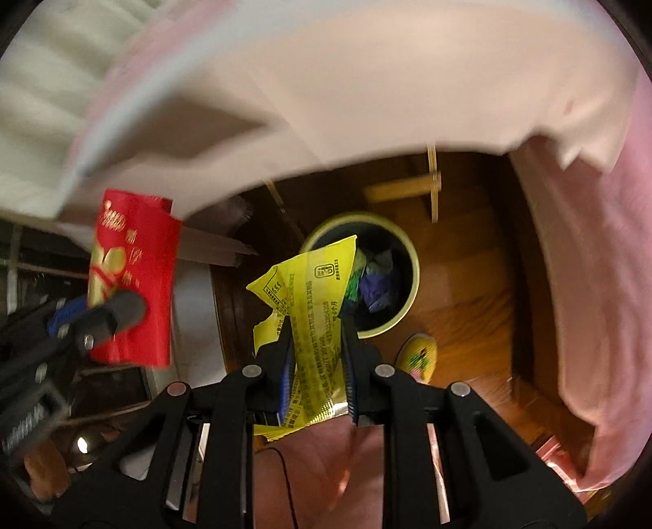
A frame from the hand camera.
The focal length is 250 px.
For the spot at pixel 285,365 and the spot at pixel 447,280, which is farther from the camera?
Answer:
the spot at pixel 447,280
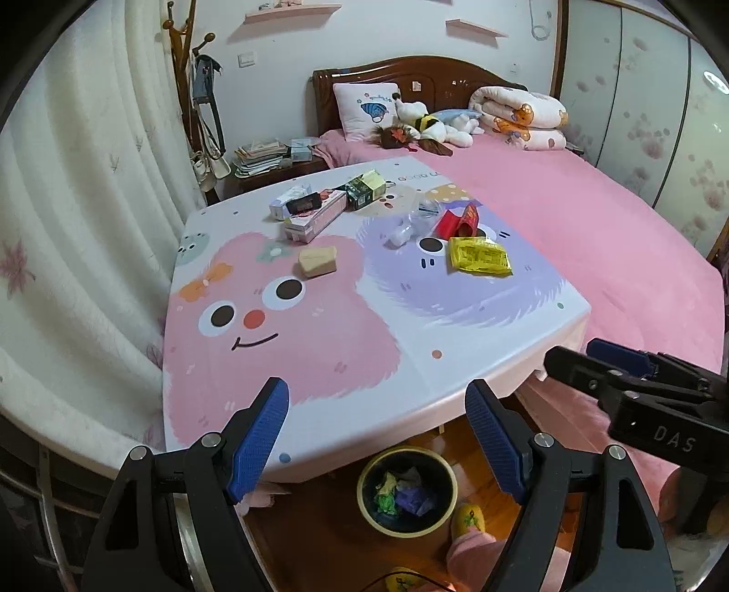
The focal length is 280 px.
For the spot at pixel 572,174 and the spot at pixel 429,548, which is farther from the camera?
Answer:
the spot at pixel 572,174
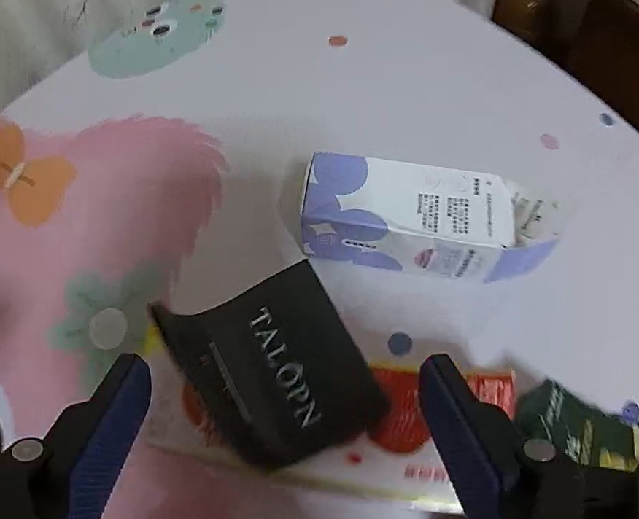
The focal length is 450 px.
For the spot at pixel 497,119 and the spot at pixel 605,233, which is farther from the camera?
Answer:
the spot at pixel 497,119
